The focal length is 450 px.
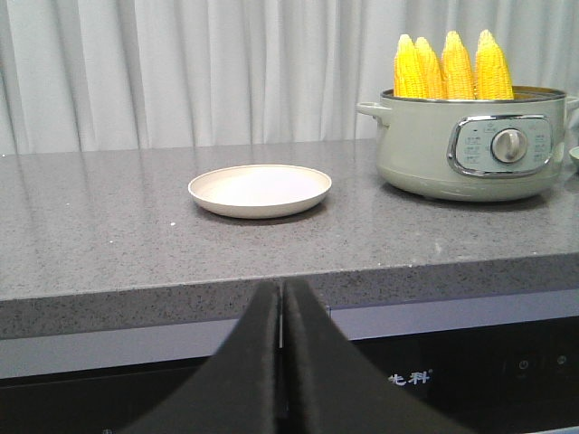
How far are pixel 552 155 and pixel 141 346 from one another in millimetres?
521

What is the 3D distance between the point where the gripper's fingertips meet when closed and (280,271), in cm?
30.9

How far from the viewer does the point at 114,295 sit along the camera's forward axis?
1.330 ft

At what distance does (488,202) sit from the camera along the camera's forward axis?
0.59 metres

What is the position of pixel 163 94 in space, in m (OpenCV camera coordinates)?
(-0.249, -0.227, 0.972)

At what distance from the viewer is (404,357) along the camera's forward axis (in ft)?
1.58

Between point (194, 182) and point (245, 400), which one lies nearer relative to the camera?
point (245, 400)

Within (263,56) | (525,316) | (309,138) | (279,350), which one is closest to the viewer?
(279,350)

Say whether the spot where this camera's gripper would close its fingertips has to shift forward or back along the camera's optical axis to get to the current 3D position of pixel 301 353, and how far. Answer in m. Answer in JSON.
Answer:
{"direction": "back", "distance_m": 0.037}

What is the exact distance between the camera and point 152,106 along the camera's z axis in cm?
97.5

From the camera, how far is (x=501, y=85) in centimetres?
66.1

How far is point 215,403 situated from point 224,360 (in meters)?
0.01

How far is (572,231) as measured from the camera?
49.8cm

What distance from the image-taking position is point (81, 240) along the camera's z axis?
514 mm

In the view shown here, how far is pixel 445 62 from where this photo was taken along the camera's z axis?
70.9cm

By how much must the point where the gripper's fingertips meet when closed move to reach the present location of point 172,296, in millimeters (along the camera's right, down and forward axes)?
(-98, 59, 293)

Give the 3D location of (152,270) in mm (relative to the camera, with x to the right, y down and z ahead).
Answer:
(-122, 70, 436)

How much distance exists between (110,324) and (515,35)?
3.450ft

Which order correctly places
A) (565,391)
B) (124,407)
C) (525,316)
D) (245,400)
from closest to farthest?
(245,400) → (124,407) → (525,316) → (565,391)

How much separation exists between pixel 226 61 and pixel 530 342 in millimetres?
757

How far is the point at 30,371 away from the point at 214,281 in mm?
194

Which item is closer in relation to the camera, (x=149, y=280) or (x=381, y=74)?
(x=149, y=280)

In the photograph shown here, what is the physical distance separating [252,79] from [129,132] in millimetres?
297

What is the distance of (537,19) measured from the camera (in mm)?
1030

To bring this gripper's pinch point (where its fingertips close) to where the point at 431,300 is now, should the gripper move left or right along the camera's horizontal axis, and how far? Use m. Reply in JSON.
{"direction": "right", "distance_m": 0.157}

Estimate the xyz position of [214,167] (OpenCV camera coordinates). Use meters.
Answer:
(-0.117, -0.058, 0.821)
